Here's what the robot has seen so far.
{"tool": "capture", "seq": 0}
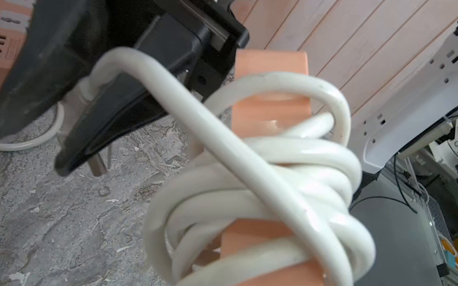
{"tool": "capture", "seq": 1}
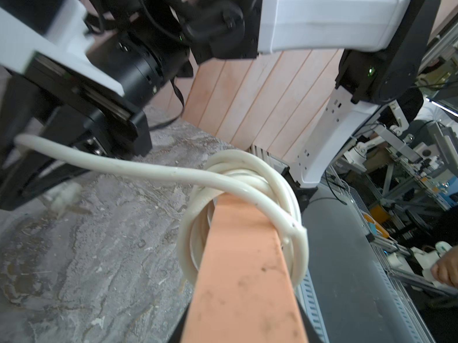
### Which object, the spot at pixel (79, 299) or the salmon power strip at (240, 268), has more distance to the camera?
spot at pixel (79, 299)

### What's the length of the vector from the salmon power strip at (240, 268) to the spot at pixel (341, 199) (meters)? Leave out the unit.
0.919

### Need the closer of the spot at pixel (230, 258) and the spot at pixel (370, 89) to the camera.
spot at pixel (230, 258)

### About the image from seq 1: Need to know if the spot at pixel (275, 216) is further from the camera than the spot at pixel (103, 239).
Nope

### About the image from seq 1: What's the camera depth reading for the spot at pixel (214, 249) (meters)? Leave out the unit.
0.077

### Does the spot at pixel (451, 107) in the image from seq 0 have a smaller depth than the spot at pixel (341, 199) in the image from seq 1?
Yep

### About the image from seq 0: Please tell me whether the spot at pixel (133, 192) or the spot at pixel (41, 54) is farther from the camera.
spot at pixel (133, 192)

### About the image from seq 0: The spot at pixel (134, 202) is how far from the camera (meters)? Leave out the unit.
0.351

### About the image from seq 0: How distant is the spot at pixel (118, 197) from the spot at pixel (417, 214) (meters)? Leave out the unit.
0.810

